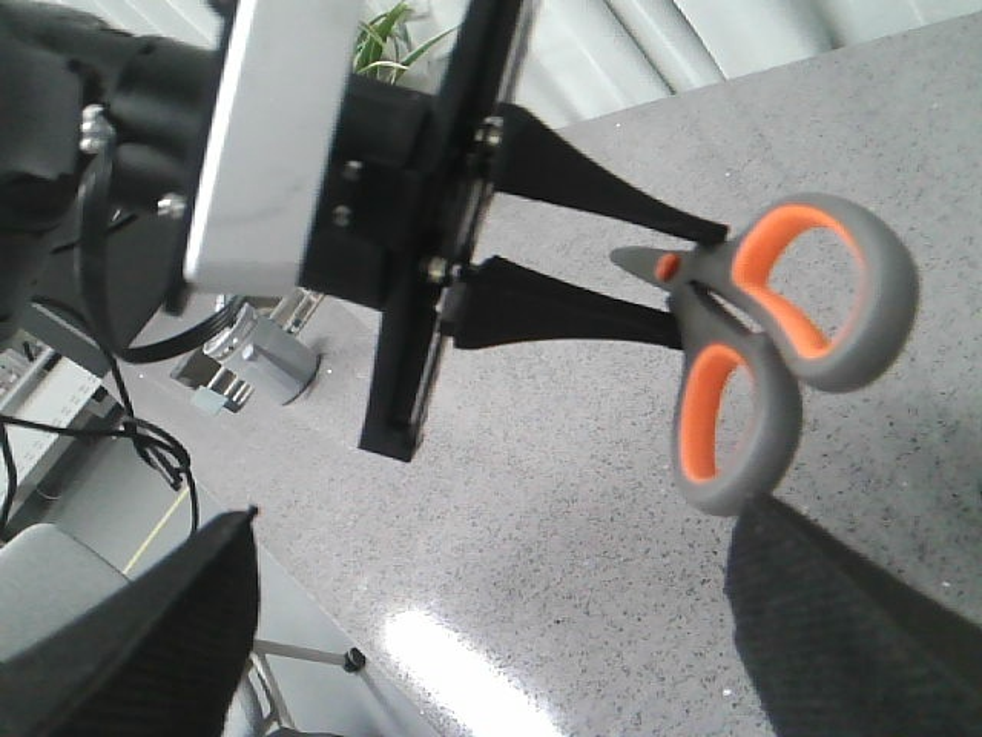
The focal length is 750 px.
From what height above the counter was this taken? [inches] 13.6 inches.
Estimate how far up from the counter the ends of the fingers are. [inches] 10.7 inches.
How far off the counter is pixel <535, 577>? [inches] 0.0 inches.
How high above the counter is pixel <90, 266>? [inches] 13.1 inches.
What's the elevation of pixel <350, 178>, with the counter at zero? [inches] 11.9 inches.
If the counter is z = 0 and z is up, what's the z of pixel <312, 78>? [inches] 13.0 inches.
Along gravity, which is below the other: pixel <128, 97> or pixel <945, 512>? Pixel <945, 512>.
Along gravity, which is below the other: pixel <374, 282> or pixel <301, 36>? Pixel <374, 282>.
